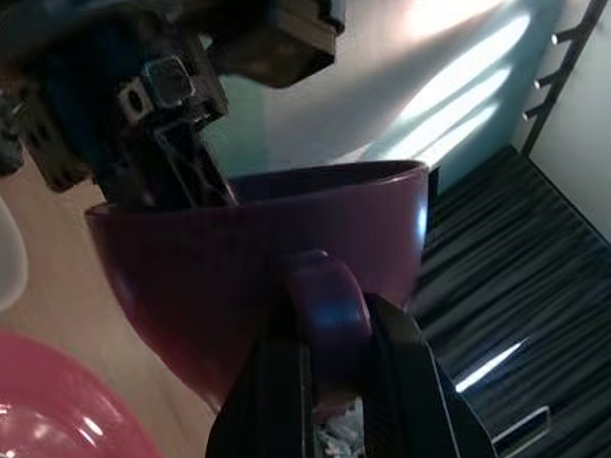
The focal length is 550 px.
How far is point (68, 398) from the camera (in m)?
0.32
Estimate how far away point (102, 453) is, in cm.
32.7
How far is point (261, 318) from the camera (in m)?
0.11
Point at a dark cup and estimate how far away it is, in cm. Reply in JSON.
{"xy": [197, 276], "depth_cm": 11.2}
